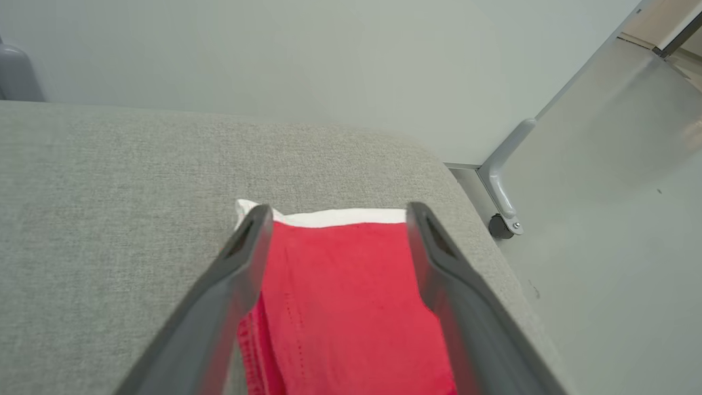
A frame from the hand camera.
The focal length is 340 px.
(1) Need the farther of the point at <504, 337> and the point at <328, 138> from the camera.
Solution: The point at <328, 138>
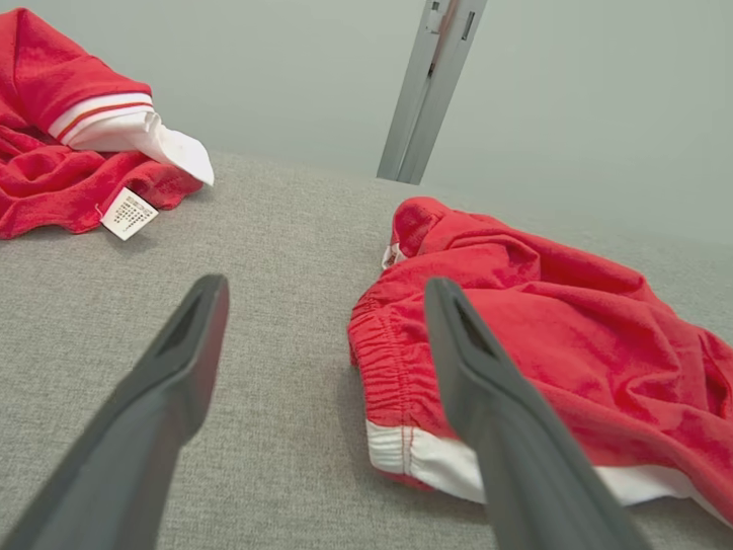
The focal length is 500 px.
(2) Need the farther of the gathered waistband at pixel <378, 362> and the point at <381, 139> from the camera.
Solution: The point at <381, 139>
